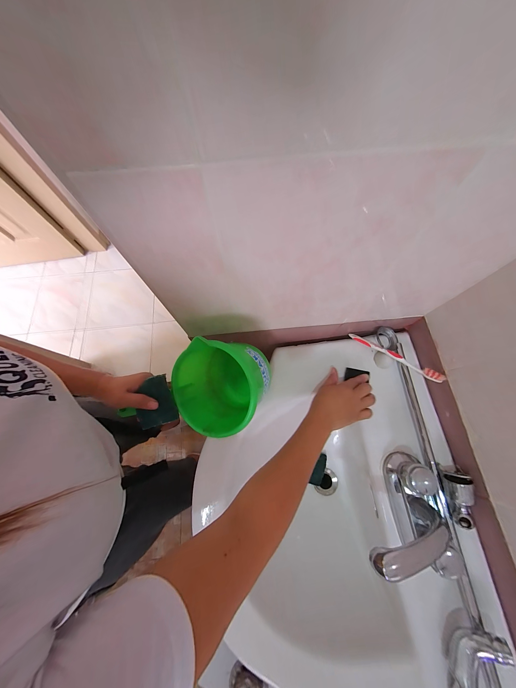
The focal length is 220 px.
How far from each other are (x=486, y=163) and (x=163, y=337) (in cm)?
138.6

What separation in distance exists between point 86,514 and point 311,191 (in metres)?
0.315

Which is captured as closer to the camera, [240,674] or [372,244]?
[372,244]

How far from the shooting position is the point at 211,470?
45.5cm

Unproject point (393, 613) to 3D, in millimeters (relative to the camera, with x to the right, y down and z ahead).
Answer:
(226, 450, 376)

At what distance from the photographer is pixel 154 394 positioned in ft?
1.141

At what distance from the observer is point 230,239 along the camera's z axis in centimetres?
21.3

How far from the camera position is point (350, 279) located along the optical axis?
0.292 m

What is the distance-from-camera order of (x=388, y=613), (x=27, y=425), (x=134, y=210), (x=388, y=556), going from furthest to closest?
1. (x=388, y=613)
2. (x=388, y=556)
3. (x=27, y=425)
4. (x=134, y=210)

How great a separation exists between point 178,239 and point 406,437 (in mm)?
506

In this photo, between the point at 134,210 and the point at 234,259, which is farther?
the point at 234,259

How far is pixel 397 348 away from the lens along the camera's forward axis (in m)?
0.461

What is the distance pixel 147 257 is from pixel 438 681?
2.239ft

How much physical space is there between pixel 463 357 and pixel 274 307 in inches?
12.72

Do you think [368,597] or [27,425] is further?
[368,597]

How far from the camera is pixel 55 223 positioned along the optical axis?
4.493 feet

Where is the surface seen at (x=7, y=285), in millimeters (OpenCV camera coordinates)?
(-1639, -384, 1475)

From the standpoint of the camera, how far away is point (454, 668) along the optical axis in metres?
0.311

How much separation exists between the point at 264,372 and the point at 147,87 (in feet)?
1.005

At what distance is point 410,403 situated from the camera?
1.479 ft

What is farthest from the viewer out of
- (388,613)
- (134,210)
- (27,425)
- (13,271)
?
(13,271)

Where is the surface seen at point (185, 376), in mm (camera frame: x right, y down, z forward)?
(-120, 53, 374)

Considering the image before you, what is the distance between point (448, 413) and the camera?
15.98 inches
